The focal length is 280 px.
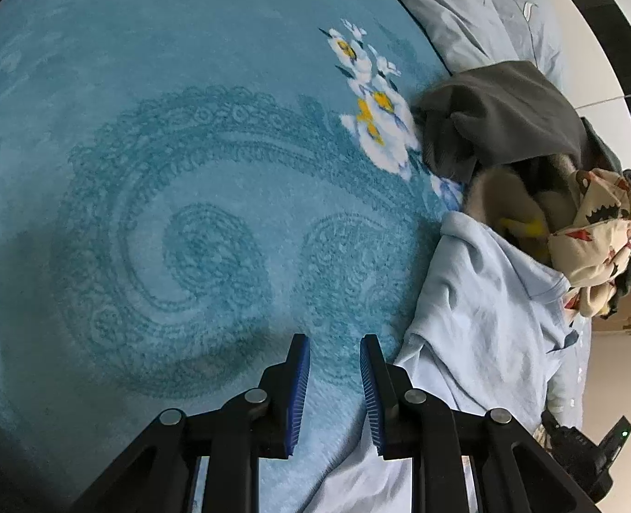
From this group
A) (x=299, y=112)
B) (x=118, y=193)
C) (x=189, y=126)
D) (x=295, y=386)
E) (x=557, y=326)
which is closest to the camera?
(x=295, y=386)

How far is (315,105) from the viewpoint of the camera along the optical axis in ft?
0.624

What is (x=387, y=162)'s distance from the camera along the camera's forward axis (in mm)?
221

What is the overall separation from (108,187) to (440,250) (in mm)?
239

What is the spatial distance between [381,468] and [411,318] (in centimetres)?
12.1

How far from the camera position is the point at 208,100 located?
0.482ft

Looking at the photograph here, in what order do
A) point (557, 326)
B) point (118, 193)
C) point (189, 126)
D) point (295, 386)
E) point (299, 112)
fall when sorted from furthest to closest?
point (557, 326), point (299, 112), point (189, 126), point (118, 193), point (295, 386)

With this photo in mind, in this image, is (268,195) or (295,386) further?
(268,195)

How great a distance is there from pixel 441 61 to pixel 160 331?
50.5 centimetres

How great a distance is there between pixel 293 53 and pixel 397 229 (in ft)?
0.556

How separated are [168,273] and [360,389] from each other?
0.137 m

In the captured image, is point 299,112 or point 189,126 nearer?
point 189,126

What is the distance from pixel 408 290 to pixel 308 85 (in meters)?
0.178

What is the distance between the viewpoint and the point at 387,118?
0.234 m

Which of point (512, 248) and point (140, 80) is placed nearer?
point (140, 80)

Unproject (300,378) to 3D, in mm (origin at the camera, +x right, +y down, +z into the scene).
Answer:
(-6, 44, 96)

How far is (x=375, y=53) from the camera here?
0.817ft

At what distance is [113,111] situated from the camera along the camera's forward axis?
0.114m

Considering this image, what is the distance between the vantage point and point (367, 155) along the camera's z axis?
0.209m

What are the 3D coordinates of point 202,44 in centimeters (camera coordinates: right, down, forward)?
(-8.3, -15.0, 14.7)

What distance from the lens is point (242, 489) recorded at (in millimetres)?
45

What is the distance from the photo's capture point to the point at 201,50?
0.482ft

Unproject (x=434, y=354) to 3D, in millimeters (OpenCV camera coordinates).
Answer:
(92, 76, 196)
